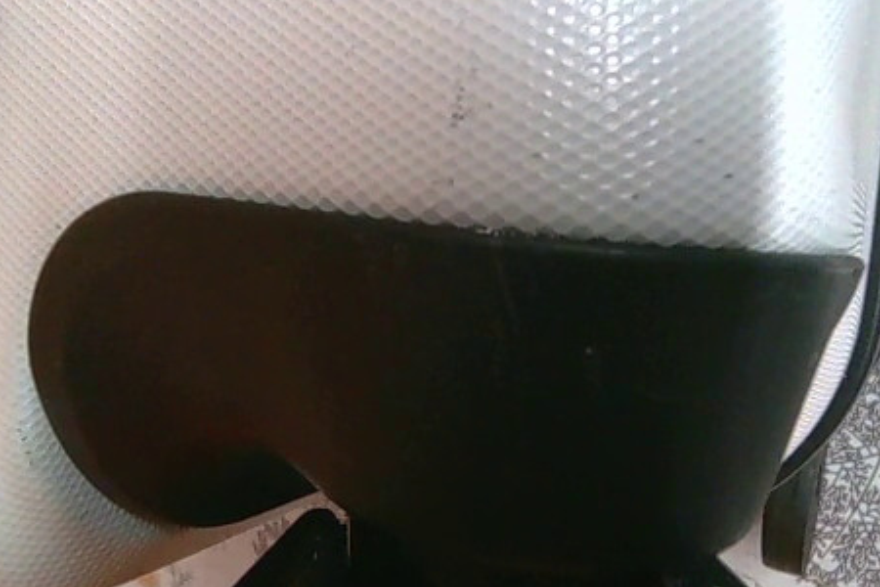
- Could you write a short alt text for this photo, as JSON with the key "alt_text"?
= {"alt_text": "A large dark shape with a rounded left end in front of a pale, dimpled surface"}
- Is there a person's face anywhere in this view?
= No, there is no face in view.
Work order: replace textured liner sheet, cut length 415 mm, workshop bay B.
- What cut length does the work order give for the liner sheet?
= 415 mm
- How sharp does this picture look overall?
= Rather soft and grainy
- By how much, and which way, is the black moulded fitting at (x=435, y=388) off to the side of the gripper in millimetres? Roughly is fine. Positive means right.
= -5
